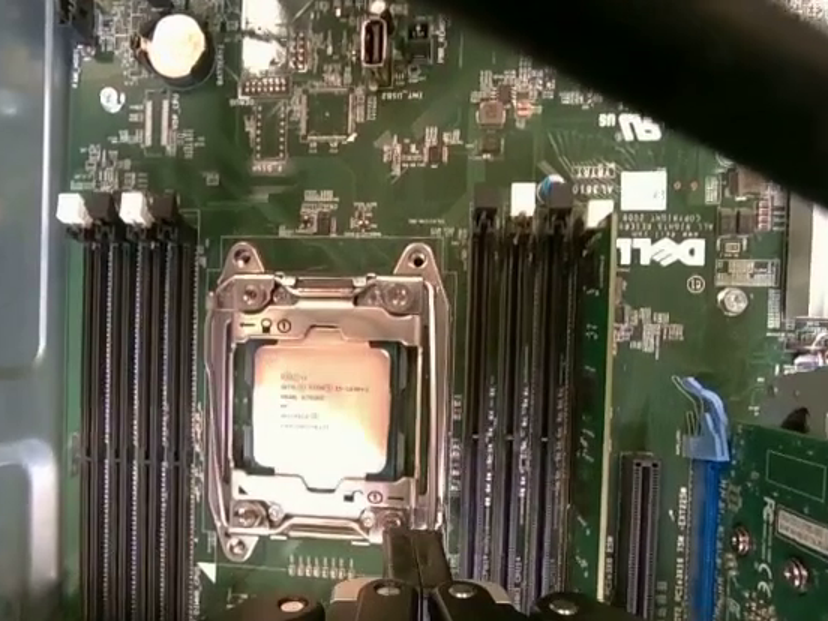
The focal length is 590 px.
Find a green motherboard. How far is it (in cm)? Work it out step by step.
Pixel: (323, 156)
Edges: (70, 316), (784, 318)
Size in pixels = √((784 - 70)² + (318 - 316)²) = 714 px
Actual size ≈ 22.1 cm
Depth = focal length × actual size / size in pixels = 590 × 22.1 / 714 = 18.3 cm
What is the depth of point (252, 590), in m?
0.192
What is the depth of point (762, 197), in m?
0.171
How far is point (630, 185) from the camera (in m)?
0.175
